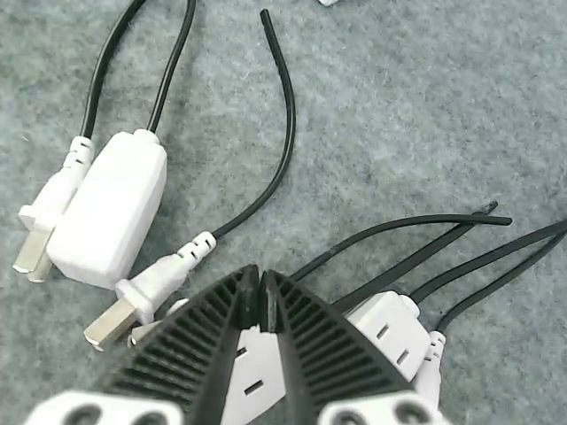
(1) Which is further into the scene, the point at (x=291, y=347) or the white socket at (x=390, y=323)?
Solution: The white socket at (x=390, y=323)
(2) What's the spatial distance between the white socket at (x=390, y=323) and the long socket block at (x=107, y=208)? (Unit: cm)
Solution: Roughly 10.8cm
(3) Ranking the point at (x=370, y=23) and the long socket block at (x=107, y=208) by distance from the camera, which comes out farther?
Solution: The point at (x=370, y=23)
